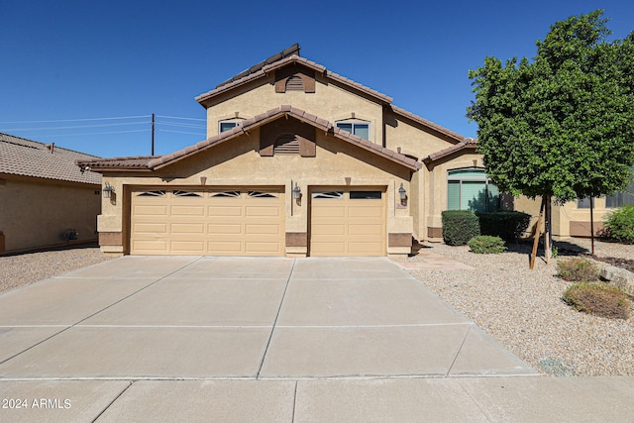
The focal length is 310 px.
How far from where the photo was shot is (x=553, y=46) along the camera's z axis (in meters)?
9.10

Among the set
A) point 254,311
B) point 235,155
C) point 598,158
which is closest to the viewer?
point 254,311

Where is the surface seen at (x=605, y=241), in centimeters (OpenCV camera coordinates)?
(1360, 140, 1466)

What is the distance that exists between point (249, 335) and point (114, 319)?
2476 mm

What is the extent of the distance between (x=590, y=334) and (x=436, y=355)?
2.59m

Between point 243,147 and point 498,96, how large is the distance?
831cm

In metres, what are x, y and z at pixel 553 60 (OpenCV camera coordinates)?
(7.07, -4.51, 9.32)

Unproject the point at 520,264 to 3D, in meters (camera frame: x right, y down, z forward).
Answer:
(6.36, 1.64, 9.73)

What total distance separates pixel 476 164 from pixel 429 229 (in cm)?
373

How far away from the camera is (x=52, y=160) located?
15.6 m

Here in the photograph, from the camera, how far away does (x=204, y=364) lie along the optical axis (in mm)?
3844

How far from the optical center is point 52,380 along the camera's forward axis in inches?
137

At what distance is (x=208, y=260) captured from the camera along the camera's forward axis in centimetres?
1031

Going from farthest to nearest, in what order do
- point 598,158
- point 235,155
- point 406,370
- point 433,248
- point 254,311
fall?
point 433,248, point 235,155, point 598,158, point 254,311, point 406,370

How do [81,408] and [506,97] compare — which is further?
[506,97]

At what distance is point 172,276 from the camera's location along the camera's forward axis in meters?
8.12

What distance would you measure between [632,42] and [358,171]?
8.96 meters

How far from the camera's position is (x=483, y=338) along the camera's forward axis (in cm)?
458

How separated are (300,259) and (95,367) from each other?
281 inches

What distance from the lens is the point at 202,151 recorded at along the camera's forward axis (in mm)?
10680

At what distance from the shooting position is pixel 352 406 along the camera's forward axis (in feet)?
10.0

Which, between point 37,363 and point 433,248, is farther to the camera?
point 433,248

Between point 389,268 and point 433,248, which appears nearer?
point 389,268
